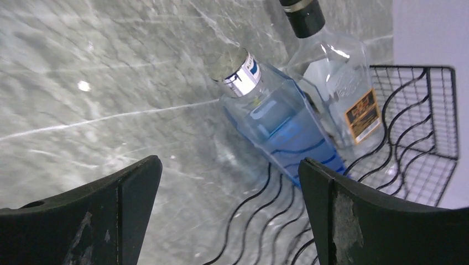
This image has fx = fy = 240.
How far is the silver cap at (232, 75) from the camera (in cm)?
17.3
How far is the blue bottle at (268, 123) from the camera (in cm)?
19.7
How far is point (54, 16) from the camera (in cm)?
16.0
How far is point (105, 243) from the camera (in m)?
0.09
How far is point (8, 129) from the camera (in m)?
0.16
